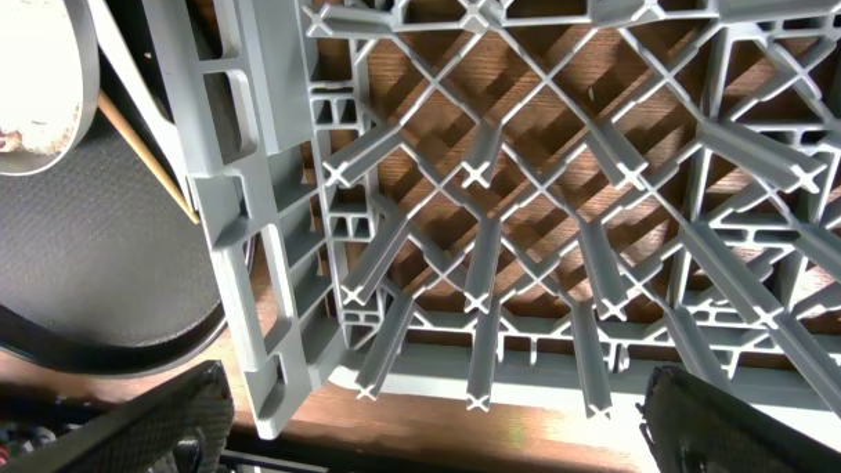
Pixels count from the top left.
camera to the thin wooden stick distance pls
Tell me briefly.
=> 27.7 cm or so.
Sideways distance, fingertips to the thin wooden stick? Tell me briefly.
=> 20.9 cm to the left or so.
up or down, gripper frame, gripper line to the thin wooden stick, how far
Tell me briefly.
=> The thin wooden stick is 2.3 cm up.
